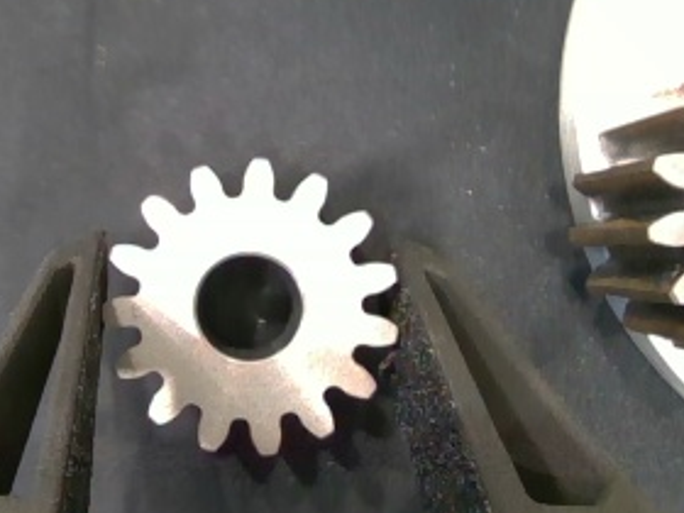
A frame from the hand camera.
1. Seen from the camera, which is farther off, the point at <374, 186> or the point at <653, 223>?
the point at <374, 186>
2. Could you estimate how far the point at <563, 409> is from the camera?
I'd say 9.4 centimeters.
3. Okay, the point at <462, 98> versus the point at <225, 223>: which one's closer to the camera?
It's the point at <225, 223>.
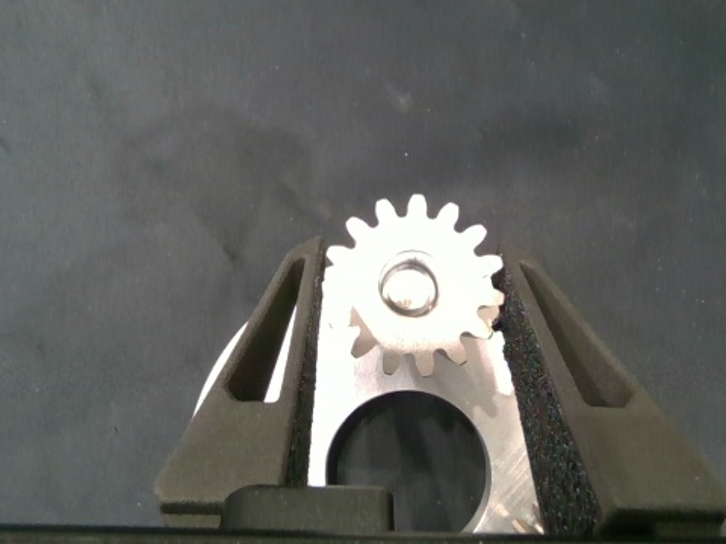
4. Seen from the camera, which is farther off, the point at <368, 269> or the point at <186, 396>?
the point at <186, 396>
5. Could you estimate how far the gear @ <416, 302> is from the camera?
I'd say 11.7 centimeters.
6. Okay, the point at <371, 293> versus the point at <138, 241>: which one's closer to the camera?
It's the point at <371, 293>.
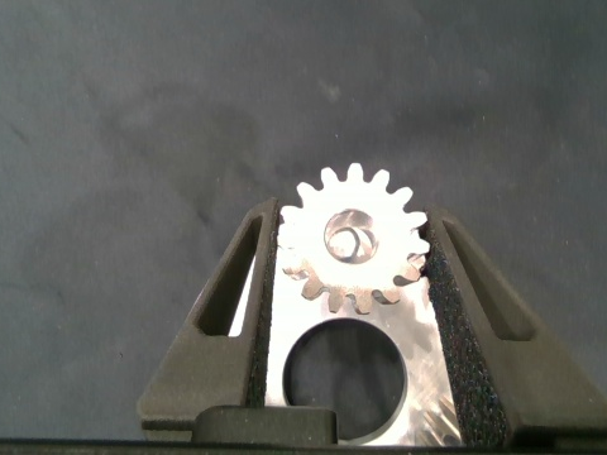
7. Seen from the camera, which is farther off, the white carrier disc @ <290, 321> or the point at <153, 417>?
the white carrier disc @ <290, 321>
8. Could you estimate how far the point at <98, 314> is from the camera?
I'd say 17.8 centimeters.
